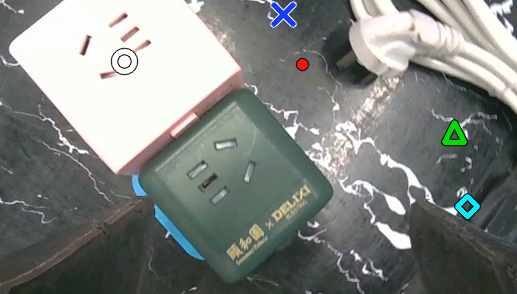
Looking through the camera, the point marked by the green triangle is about 0.250 meters away.
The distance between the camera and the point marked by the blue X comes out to 0.241 meters.
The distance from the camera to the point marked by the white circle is 0.155 meters.
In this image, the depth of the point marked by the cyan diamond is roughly 0.252 meters.
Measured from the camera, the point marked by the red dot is 0.242 meters away.
